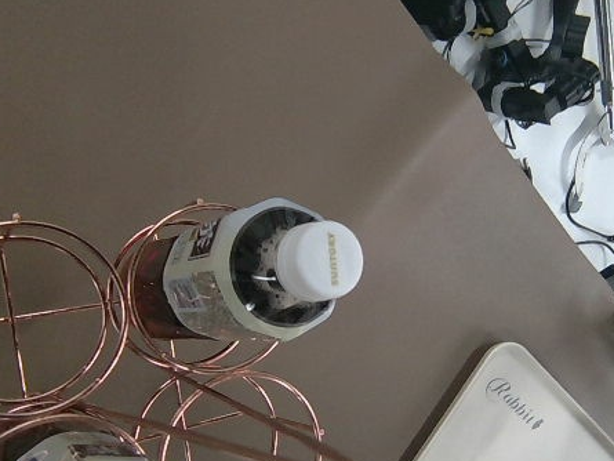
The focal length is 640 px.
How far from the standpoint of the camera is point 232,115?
0.544m

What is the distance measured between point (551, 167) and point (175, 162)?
50.4 cm

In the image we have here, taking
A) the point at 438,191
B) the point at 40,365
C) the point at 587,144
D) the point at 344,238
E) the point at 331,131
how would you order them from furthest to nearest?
the point at 587,144, the point at 438,191, the point at 331,131, the point at 40,365, the point at 344,238

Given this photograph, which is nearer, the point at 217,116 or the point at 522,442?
the point at 217,116

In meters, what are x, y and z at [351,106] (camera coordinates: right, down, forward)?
(0.040, -0.112, 0.586)

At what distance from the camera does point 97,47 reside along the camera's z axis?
19.89 inches

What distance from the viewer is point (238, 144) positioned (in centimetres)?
54.5

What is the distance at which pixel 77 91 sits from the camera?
49.9cm

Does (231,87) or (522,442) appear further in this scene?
(522,442)

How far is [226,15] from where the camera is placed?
21.42 inches

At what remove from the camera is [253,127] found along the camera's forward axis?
55.1 cm

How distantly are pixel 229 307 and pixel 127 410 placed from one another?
0.803 ft

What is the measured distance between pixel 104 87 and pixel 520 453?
1.748ft

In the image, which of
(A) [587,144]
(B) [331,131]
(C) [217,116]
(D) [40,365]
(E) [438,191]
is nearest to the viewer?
(D) [40,365]

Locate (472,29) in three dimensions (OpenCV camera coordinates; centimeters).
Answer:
(19.4, -23.5, 75.3)

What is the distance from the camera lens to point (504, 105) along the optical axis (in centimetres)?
71.4

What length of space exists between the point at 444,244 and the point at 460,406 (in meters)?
0.163

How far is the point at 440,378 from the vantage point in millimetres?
618

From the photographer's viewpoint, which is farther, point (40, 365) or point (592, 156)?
point (592, 156)

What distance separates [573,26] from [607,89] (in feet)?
0.493

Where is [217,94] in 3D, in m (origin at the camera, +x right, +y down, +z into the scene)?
(-0.073, -0.111, 0.539)

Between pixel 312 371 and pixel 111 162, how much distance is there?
0.242 metres

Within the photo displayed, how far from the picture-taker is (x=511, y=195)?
65.5cm
